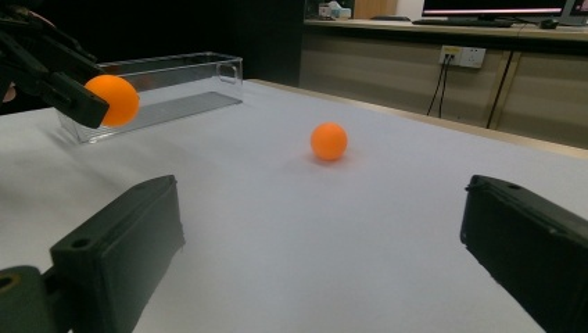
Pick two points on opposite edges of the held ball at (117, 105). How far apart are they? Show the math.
Actual size ≈ 3.7 cm
Endpoints: (105, 75), (125, 122)
Size in pixels = √((125 − 105)² + (122 − 75)²) = 51 px
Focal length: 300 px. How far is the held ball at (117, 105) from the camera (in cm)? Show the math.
Distance from the camera = focal length × actual size ÷ size in pixels = 300 × 3.7 ÷ 51 = 21.8 cm
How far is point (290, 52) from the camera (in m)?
1.105
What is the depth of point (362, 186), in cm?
28.1
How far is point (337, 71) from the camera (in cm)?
174.7
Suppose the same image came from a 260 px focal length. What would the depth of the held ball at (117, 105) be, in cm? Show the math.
Distance from the camera = focal length × actual size ÷ size in pixels = 260 × 3.7 ÷ 51 = 18.9 cm
